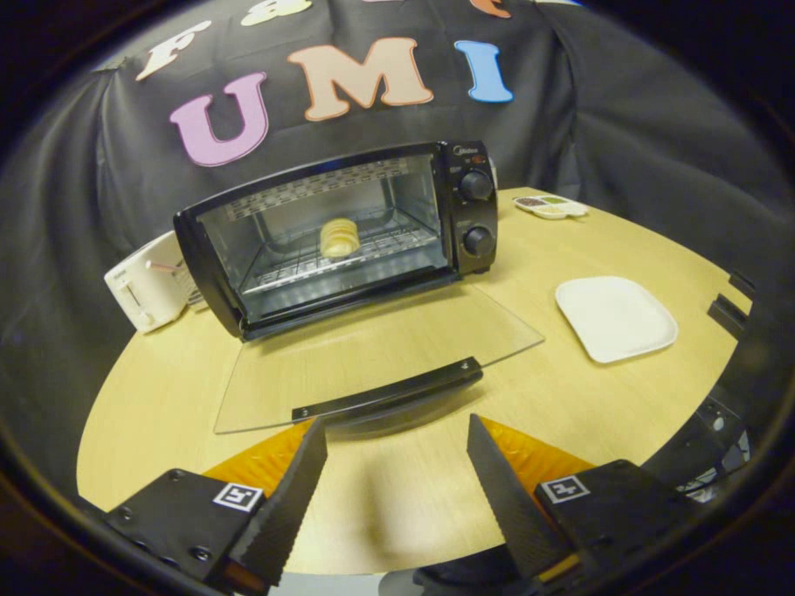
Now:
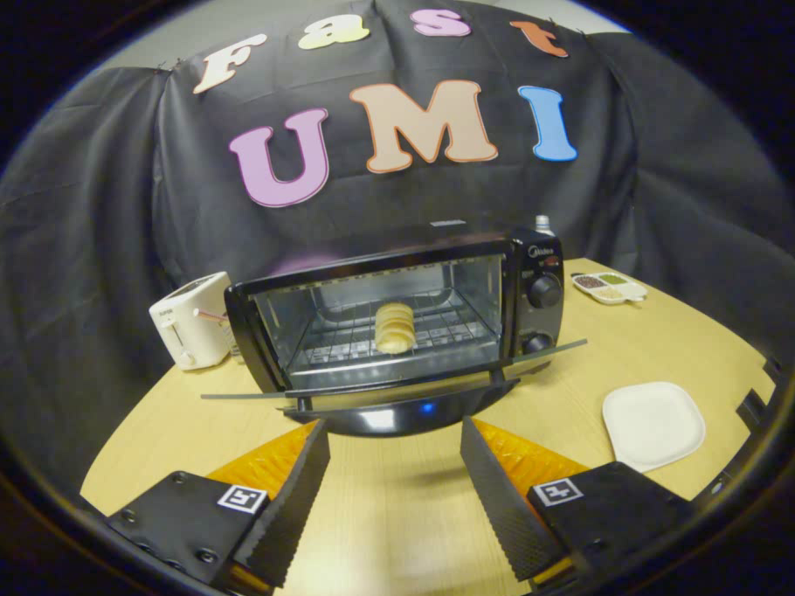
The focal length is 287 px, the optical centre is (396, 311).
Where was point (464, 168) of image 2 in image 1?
[401, 111]
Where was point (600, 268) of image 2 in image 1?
[541, 193]
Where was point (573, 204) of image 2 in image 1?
[511, 141]
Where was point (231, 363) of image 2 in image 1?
[189, 315]
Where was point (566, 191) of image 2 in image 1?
[504, 130]
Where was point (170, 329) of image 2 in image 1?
[125, 290]
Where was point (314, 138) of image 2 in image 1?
[253, 98]
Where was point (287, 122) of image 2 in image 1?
[227, 88]
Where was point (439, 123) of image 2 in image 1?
[375, 74]
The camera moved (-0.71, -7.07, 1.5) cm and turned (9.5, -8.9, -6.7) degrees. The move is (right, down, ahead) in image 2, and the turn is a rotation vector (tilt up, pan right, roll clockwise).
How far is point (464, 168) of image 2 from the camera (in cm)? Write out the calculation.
Same point in image 1: (401, 111)
Lens distortion: too large to triangulate
Estimated depth ≈ 64.9 cm
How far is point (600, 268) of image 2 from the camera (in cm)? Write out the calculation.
Same point in image 1: (541, 193)
Lens distortion: too large to triangulate
Estimated depth ≈ 65.6 cm
